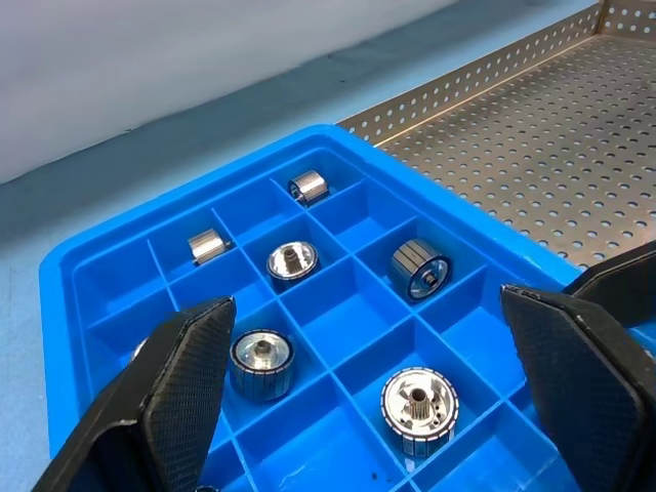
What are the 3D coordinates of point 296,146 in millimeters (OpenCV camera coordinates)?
(-25, -81, 320)

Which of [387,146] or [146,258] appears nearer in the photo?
[146,258]

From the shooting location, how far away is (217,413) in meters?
0.09

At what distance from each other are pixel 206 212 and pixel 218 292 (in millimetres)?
64

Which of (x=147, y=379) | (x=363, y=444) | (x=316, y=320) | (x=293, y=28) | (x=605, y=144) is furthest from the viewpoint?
(x=293, y=28)

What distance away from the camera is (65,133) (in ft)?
1.59

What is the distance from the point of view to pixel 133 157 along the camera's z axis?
47.2 centimetres

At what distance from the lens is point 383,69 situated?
0.53 metres

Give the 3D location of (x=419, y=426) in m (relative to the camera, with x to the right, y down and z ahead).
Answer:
(0.040, 0.079, 0.178)

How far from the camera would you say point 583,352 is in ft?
0.23

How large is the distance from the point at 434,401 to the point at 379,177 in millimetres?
153

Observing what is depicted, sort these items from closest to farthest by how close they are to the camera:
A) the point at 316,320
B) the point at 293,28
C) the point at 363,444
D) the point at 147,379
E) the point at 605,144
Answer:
the point at 147,379 → the point at 363,444 → the point at 316,320 → the point at 605,144 → the point at 293,28

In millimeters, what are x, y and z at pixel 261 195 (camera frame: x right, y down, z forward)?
(-52, -42, 319)

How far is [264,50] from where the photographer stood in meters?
0.55

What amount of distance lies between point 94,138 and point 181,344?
530mm

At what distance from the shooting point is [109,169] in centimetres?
46.2

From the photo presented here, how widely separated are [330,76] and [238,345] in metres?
0.43

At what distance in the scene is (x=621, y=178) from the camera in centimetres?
31.1

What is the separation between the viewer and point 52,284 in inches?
9.56

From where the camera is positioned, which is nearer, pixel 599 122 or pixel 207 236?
pixel 207 236

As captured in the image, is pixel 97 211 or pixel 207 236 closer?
pixel 207 236

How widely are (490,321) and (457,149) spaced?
0.620 feet
